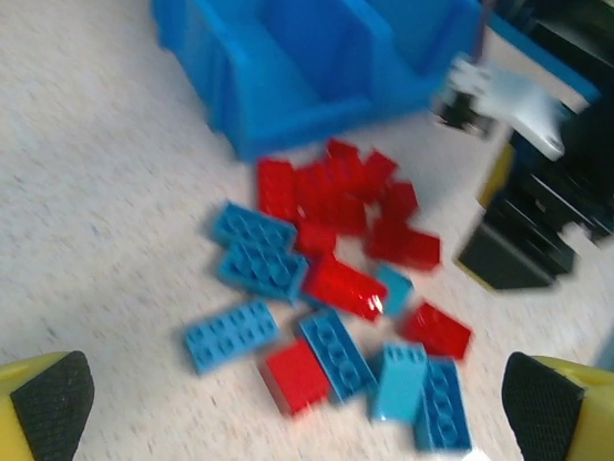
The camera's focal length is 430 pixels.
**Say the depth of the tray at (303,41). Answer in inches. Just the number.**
18.6

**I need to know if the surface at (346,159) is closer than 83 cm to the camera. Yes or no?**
yes

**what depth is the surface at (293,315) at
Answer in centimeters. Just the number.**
34.8

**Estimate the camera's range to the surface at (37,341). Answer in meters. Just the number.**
0.293

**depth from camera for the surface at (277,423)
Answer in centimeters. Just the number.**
30.4

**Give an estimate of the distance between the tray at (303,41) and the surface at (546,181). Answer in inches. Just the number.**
12.8

